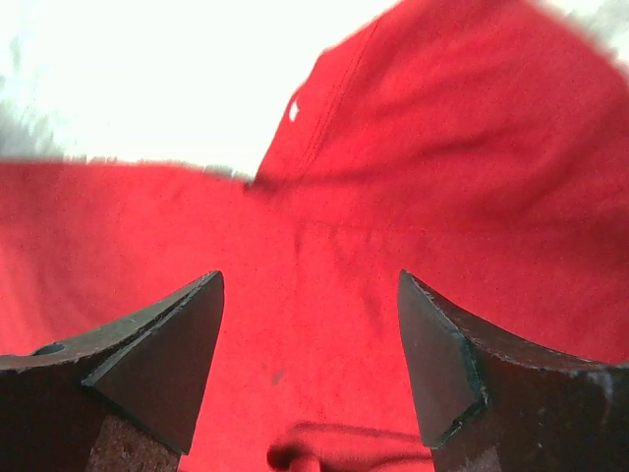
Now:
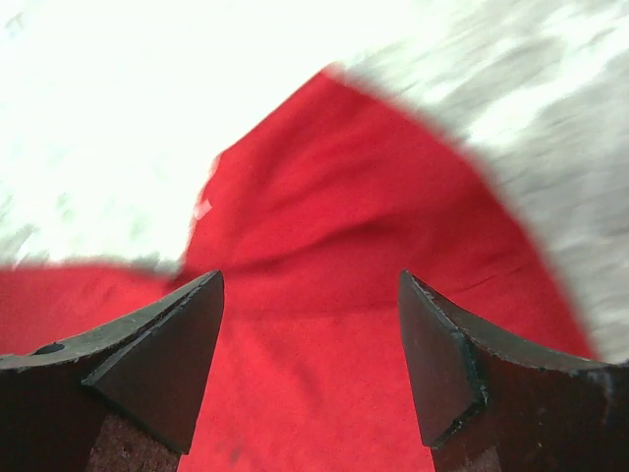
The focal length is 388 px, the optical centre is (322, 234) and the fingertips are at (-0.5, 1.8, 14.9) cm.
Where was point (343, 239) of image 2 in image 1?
[449, 152]
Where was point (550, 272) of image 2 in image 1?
out of view
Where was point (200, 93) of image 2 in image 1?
out of view
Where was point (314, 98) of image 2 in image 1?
out of view
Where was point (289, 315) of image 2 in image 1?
[370, 231]
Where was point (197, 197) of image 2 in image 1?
[288, 98]
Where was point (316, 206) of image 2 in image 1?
[424, 114]
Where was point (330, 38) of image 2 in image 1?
out of view
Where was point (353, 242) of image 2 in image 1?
[460, 155]
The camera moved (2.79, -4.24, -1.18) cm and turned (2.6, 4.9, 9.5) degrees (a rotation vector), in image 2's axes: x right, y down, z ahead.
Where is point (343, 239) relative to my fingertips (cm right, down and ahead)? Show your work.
Same point in image 1: (449, 152)
Lens distortion: small
Corrected for the turn = (449, 152) rotated by (-2.6, -4.9, -9.5) degrees = (399, 155)
Parallax in y = 155 - 239 = -84 px
Pixels from centre = 155 - 234 = -79 px
Depth = (focal length × move down - pixels from centre × move ahead) / parallax = (388 × (-4.24) - (-79) × (-1.18)) / (-84) = (-1645.12 - 93.22) / (-84) = -1738.34 / (-84) = 20.7 cm
Right of the camera = (x - centre x) × depth / focal length = (343 - 322) × 20.7 / 388 = 1.1 cm
Down from the camera = (y - centre y) × depth / focal length = (239 - 234) × 20.7 / 388 = 0.3 cm
Offset = (right, down, depth) - fingertips = (1.1, 0.3, 20.7) - (-0.5, 1.8, 14.9) = (1.6, -1.5, 5.8) cm
Would closing now pinch that exact spot? no
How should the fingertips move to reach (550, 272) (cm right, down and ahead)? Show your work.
Same point in image 1: out of view, so can't triangulate
Depth by eye ≈ 18.3 cm
Right of the camera ≈ 10.9 cm
Down from the camera ≈ 1.9 cm
Offset = (right, down, depth) - fingertips = (10.9, 1.9, 18.3) - (-0.5, 1.8, 14.9) = (11.4, 0.1, 3.4) cm
Would closing now pinch that exact spot? no
